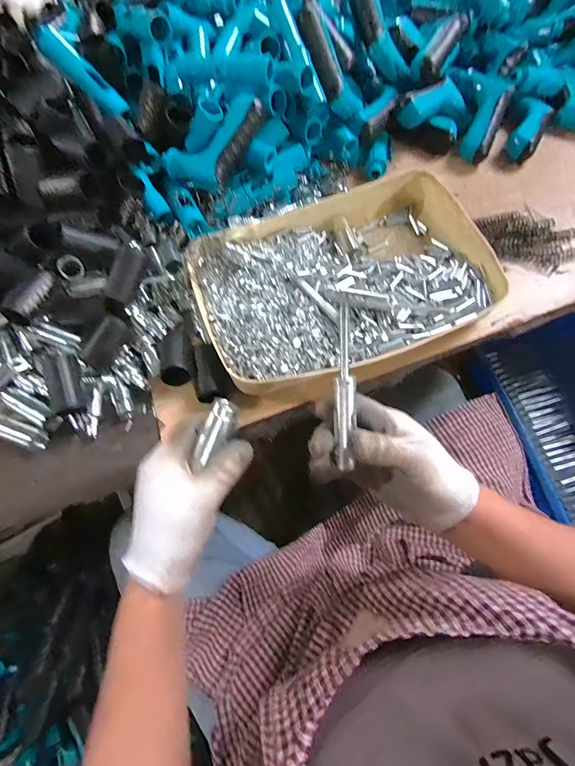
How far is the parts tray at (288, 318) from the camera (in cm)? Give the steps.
Opposite edges: (208, 337), (489, 242)
True size parallel to the image plane ≈ 35.8 cm
Size in pixels = √((489 − 208)² + (337 − 242)²) = 297 px
Focal length ≈ 360 px
Distance = focal length × true size ÷ size in pixels = 360 × 35.8 ÷ 297 = 43.4 cm
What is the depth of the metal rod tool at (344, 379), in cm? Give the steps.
Opposite edges: (345, 303), (344, 472)
True size parallel to the image plane ≈ 13.6 cm
Size in pixels = √((345 − 344)² + (472 − 303)²) = 169 px
Distance = focal length × true size ÷ size in pixels = 360 × 13.6 ÷ 169 = 29.0 cm
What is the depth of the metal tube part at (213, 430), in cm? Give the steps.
Opposite edges: (230, 401), (194, 472)
True size parallel to the image plane ≈ 6.4 cm
Size in pixels = √((230 − 194)² + (472 − 401)²) = 80 px
Distance = focal length × true size ÷ size in pixels = 360 × 6.4 ÷ 80 = 28.8 cm
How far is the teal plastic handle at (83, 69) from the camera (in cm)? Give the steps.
Opposite edges: (35, 28), (123, 116)
True size parallel to the image plane ≈ 15.7 cm
Size in pixels = √((123 − 35)² + (116 − 28)²) = 124 px
Distance = focal length × true size ÷ size in pixels = 360 × 15.7 ÷ 124 = 45.6 cm
